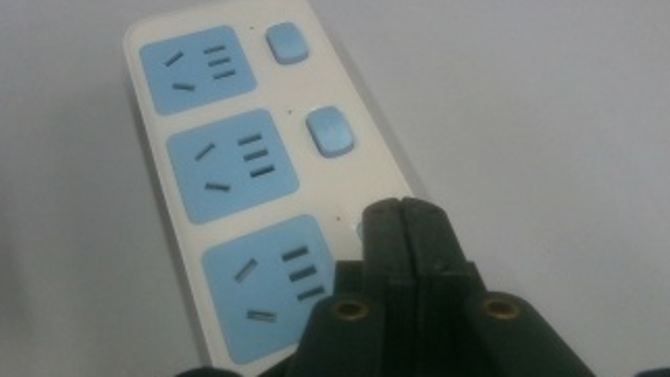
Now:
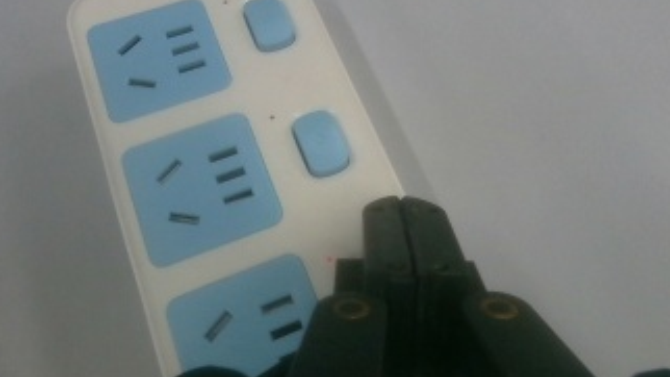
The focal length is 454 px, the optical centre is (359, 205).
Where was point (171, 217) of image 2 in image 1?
[207, 187]
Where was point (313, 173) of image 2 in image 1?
[323, 154]
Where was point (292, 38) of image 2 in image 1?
[305, 54]
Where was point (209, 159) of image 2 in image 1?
[238, 143]
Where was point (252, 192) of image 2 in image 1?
[274, 168]
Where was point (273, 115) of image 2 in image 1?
[290, 110]
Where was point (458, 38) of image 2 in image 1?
[441, 64]
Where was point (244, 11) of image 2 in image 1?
[267, 34]
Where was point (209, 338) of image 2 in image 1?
[238, 280]
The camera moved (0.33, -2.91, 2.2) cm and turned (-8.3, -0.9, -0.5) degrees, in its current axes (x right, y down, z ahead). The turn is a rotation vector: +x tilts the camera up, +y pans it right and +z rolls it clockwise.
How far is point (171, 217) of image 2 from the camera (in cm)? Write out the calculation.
Match in image 1: (207, 187)
Lens distortion: small
Without the rotation = (207, 187) rotated by (8.3, 0.9, 0.5) degrees = (213, 119)
Shift in y = 119 - 217 = -98 px
Pixels from centre = 119 - 205 = -86 px
Depth = (focal length * move down - pixels from centre * move ahead) / shift = (454 * (-2.91) - (-86) * 2.2) / (-98) = (-1321.14 - (-189.2)) / (-98) = -1131.94 / (-98) = 11.6 cm
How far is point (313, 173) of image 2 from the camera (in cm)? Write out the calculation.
Match in image 1: (323, 154)
Lens distortion: small
Without the rotation = (323, 154) rotated by (8.3, 0.9, 0.5) degrees = (330, 86)
Shift in y = 86 - 173 = -87 px
Pixels from centre = 86 - 205 = -119 px
Depth = (focal length * move down - pixels from centre * move ahead) / shift = (454 * (-2.91) - (-119) * 2.2) / (-87) = (-1321.14 - (-261.8)) / (-87) = -1059.34 / (-87) = 12.2 cm
